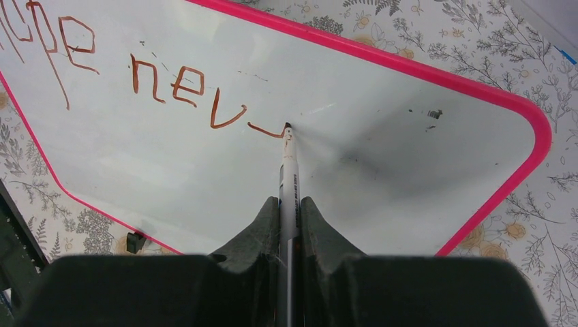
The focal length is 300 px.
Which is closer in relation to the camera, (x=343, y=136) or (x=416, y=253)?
(x=343, y=136)

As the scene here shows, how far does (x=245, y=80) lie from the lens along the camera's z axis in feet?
0.576

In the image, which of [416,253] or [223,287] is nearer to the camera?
[223,287]

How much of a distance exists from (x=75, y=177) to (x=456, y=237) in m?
0.402

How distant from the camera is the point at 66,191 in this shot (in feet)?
1.265

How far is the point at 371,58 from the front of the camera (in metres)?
0.140

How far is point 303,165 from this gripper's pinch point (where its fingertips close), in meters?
0.052

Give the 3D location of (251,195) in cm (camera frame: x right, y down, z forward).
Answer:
(-3.3, 2.3, 23.7)

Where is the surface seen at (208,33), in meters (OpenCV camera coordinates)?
(-0.048, -0.076, 0.167)

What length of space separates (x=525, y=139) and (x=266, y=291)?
0.138 meters

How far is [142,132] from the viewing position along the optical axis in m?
0.245

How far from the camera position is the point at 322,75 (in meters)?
0.155

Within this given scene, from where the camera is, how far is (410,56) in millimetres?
381

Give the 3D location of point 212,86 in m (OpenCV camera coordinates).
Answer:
(-0.051, -0.051, 0.188)

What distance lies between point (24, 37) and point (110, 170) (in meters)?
0.131

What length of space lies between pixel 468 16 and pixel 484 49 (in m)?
0.048

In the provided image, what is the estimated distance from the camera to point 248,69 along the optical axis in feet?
0.558

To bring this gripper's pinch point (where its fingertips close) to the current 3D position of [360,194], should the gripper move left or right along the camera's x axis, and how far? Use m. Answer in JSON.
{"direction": "right", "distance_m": 0.046}

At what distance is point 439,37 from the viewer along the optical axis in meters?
0.380

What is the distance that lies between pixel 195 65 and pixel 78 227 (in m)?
0.363

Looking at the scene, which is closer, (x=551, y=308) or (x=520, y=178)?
(x=520, y=178)

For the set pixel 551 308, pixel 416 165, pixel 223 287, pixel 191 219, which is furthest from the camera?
pixel 551 308

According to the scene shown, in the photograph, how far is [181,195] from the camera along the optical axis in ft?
0.915

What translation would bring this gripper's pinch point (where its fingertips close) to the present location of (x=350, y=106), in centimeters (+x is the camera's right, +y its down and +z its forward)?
(3.2, -5.1, 1.0)

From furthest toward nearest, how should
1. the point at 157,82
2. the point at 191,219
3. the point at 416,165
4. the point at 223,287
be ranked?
1. the point at 191,219
2. the point at 157,82
3. the point at 416,165
4. the point at 223,287

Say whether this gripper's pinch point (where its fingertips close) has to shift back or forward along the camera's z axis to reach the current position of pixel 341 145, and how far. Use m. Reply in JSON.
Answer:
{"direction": "forward", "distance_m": 0.027}

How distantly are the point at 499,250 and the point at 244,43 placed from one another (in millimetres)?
368
